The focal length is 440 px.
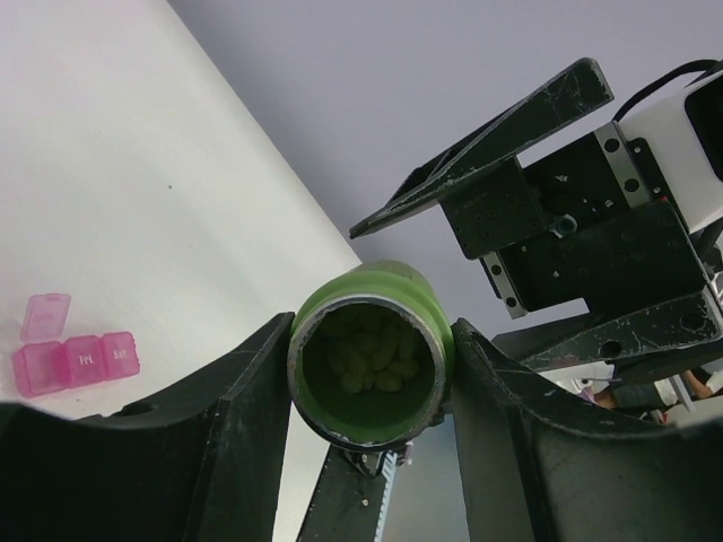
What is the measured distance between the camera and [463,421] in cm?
11.8

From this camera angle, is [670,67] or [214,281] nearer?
[214,281]

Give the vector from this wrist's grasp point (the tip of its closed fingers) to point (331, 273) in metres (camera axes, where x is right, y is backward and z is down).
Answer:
(-0.060, -0.583, -0.016)

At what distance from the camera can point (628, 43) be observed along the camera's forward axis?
600 millimetres

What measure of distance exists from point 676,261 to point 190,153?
550 mm

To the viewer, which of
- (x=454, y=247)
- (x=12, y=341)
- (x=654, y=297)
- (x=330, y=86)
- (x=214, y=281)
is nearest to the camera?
(x=654, y=297)

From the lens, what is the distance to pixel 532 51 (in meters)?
0.632

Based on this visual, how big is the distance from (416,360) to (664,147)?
153 mm

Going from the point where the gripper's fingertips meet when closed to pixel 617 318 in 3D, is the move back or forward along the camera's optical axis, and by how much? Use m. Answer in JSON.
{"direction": "forward", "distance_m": 0.042}

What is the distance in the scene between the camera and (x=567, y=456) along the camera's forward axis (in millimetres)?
55

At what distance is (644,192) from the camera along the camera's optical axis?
0.636ft

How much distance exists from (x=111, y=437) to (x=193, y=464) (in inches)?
0.92

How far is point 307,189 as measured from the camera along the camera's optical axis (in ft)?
2.730

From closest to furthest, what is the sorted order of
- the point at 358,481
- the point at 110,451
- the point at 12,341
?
the point at 110,451 → the point at 12,341 → the point at 358,481

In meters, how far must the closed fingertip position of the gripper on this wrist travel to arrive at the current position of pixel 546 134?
0.118

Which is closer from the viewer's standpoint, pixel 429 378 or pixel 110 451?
pixel 110 451

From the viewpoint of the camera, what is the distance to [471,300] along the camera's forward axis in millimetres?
883

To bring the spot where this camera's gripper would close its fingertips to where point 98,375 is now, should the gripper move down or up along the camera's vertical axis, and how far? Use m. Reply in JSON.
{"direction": "down", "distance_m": 0.066}

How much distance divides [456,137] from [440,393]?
670 millimetres

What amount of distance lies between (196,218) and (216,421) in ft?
1.662

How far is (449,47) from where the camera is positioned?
0.653 meters

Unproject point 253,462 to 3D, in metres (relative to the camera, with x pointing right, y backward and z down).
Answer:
(-0.025, -0.096, 0.042)

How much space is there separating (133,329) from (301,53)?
20.15 inches

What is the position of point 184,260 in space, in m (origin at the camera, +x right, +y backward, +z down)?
(-0.207, -0.498, -0.013)

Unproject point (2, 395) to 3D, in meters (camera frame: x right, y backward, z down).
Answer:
(-0.250, -0.299, 0.085)

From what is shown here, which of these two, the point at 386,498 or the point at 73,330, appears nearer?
the point at 73,330

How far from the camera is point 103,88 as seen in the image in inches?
19.65
